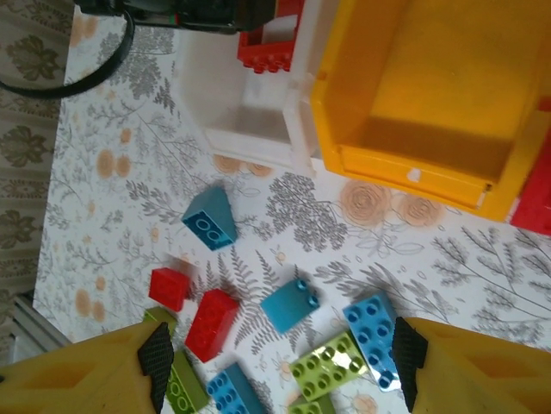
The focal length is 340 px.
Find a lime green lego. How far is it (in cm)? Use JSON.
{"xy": [333, 364], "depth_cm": 25.8}
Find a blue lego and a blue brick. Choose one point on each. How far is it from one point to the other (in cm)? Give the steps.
Blue lego: at (207, 216), depth ~ 30.9 cm
Blue brick: at (291, 302), depth ~ 27.4 cm
Gap across the image ~ 10.2 cm
Depth gap = 30.9 - 27.4 = 3.5 cm
Straight-line distance = sqrt(gap across the image**2 + depth gap**2) = sqrt(10.2**2 + 3.5**2) = 10.8 cm
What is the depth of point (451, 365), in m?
0.065
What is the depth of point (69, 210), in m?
0.501
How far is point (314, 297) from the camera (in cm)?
28.1
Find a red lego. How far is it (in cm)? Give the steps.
Position in the image: (217, 310)
Edge pixels: (197, 355), (225, 293)
Size in pixels = sqrt((225 - 197)**2 + (355 - 293)**2) = 68 px
True size ~ 6.8 cm
Distance from the camera = focal length * true size / size in pixels = 340 * 6.8 / 68 = 34.0 cm
